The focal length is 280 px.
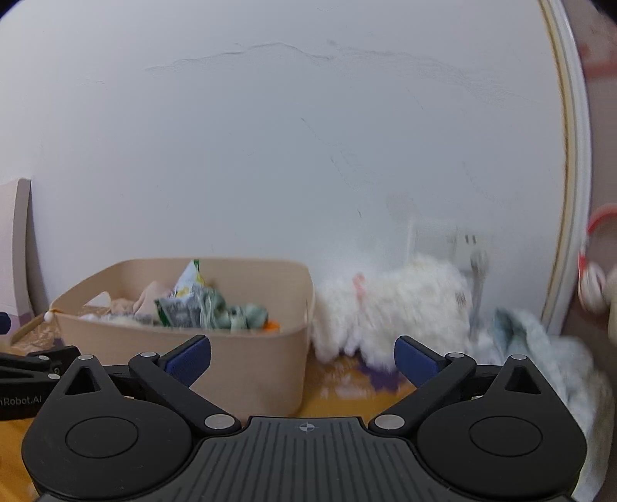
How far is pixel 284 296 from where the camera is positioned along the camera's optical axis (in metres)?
0.37

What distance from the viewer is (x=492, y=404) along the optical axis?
5.5 cm

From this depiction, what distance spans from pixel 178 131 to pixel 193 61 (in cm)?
11.7

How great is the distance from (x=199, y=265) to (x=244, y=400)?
0.21 meters

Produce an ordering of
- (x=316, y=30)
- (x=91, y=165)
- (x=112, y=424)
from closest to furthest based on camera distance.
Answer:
(x=112, y=424) < (x=316, y=30) < (x=91, y=165)

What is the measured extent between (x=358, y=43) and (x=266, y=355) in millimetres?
440

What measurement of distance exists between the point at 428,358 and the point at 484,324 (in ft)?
1.52

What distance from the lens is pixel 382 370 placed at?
327 mm

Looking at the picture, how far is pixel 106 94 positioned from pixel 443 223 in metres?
0.61

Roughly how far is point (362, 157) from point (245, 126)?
0.575 feet

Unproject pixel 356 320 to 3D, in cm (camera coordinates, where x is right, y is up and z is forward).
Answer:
(6.2, -5.8, 32.7)

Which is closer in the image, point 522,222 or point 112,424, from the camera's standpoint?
point 112,424

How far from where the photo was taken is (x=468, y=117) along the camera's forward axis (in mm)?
365

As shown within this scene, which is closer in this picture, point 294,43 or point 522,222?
point 294,43

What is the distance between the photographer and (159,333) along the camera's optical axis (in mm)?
201

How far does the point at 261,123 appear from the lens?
371mm

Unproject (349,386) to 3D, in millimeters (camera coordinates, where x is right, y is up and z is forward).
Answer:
(55, -135, 313)

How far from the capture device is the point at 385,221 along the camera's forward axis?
41.8cm

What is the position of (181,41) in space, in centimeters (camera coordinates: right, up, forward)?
(-19.3, 36.4, 31.8)

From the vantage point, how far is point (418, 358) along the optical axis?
0.10m

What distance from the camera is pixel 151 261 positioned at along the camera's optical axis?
1.208 feet

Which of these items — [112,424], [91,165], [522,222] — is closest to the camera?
[112,424]

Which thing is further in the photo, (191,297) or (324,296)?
(324,296)
